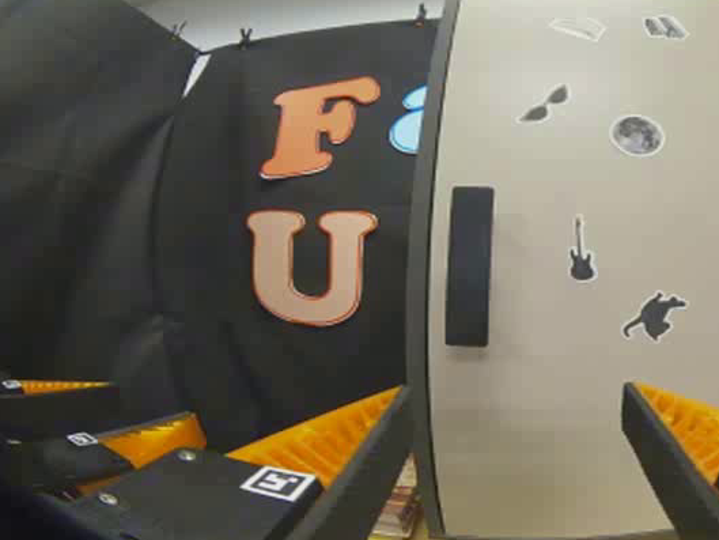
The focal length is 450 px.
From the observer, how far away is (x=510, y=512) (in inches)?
13.32

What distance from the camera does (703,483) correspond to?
63mm

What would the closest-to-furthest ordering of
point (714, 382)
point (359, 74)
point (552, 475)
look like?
point (714, 382) < point (552, 475) < point (359, 74)

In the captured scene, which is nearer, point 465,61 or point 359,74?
point 465,61

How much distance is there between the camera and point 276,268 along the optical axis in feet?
3.38

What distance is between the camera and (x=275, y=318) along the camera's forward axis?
3.420 ft

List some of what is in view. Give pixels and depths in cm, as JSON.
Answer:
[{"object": "shut door", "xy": [653, 369], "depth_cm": 27.9}, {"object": "vertical handle", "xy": [470, 265], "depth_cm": 32.5}]

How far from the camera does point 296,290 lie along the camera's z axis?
1016 mm

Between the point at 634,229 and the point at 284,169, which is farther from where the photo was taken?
the point at 284,169

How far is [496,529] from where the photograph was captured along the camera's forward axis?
348 millimetres

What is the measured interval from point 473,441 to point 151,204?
1012 mm

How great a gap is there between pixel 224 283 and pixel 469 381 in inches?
33.92

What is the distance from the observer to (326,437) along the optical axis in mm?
122

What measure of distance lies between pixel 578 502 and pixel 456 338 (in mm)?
216

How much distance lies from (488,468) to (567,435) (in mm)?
80

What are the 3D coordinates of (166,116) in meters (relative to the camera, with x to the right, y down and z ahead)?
(-0.574, -0.436, 1.050)

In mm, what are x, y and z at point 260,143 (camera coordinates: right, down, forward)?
(-269, -343, 1039)

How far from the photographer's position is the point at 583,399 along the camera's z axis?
0.30 meters
